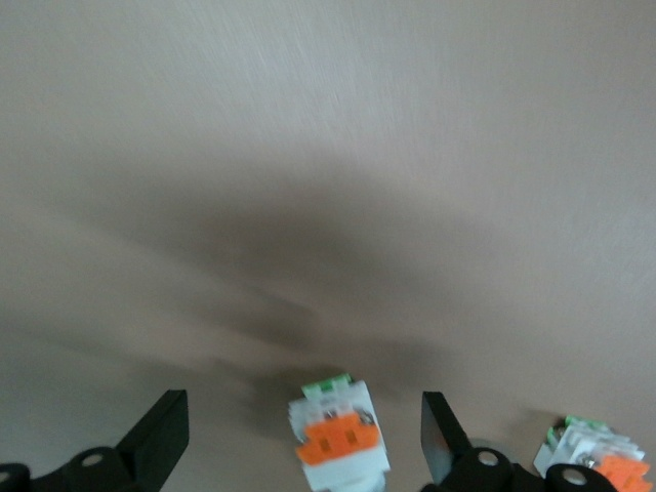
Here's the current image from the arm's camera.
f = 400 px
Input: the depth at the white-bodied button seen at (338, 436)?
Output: About 17.2 centimetres
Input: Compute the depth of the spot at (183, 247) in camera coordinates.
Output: About 17.0 centimetres
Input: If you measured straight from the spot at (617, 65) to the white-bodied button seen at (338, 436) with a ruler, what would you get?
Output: About 19.5 centimetres
